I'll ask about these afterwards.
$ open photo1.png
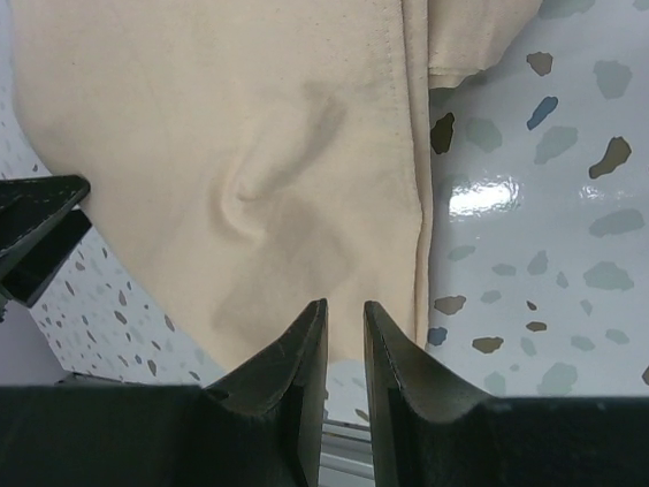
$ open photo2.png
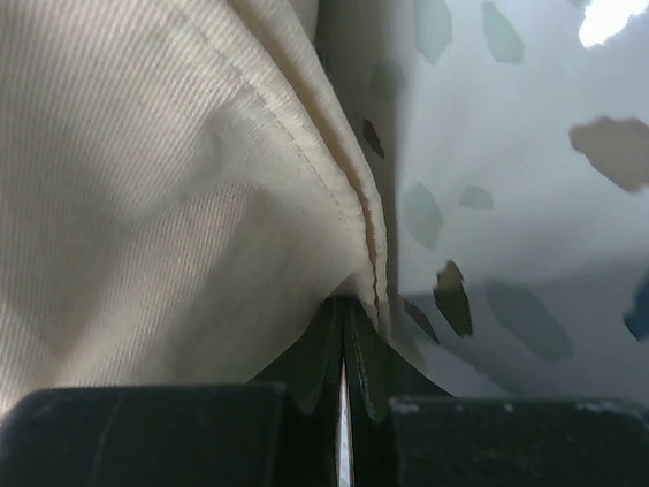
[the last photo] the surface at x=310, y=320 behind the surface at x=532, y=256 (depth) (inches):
2.6
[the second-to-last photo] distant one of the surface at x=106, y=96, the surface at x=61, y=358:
surface at x=61, y=358
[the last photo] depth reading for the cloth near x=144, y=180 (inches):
3.7
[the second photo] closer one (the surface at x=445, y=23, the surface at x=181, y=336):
surface at x=445, y=23
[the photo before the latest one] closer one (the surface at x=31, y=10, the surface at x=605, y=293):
surface at x=605, y=293
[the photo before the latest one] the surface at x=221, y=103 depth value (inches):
8.4
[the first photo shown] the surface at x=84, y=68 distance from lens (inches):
10.0
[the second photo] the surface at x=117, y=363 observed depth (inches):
4.3
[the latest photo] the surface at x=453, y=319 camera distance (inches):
3.9
